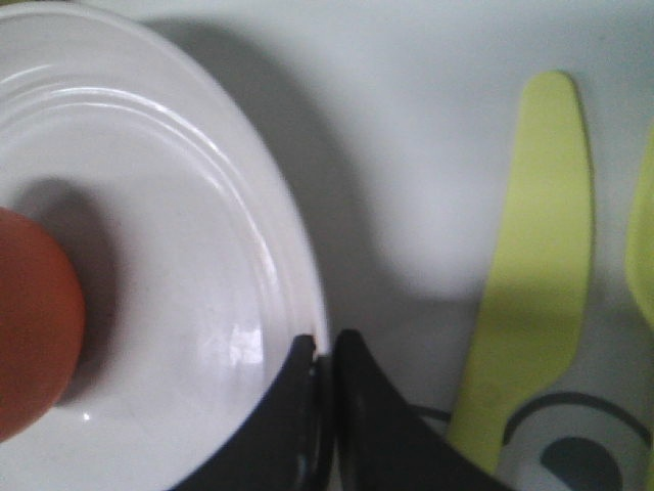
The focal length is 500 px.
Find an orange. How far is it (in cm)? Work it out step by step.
Location: (42, 301)
Edges: (42, 228), (42, 414)
Size in the image = 414 - 228 = 186 px
True size: about 5.4 cm
Depth = focal length * true size / size in the image = 500 * 5.4 / 186 = 14.5 cm
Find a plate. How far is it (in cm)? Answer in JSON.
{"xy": [128, 152], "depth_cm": 15.9}
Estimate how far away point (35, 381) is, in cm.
13.7
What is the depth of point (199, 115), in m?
0.145
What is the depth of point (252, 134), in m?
0.141
